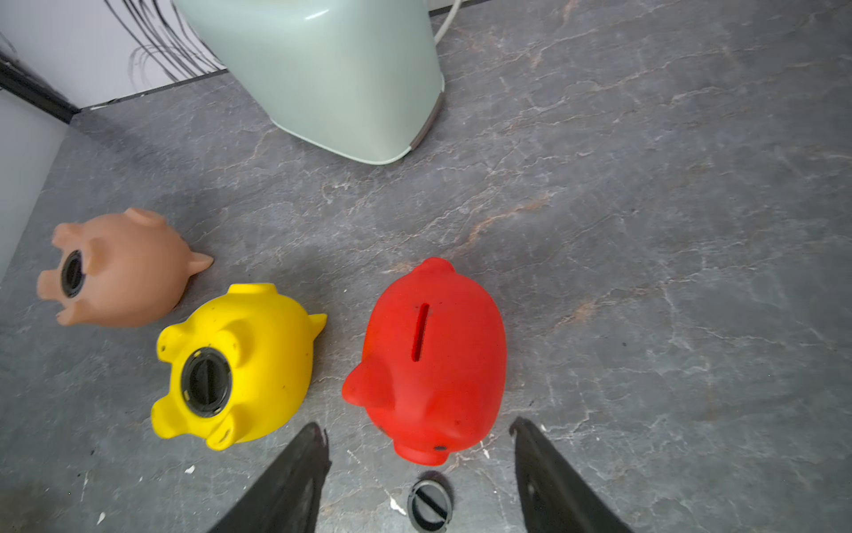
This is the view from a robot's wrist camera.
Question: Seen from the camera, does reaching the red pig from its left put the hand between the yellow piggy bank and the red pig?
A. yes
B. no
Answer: A.

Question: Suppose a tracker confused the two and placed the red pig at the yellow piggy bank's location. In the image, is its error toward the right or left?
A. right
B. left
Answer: B.

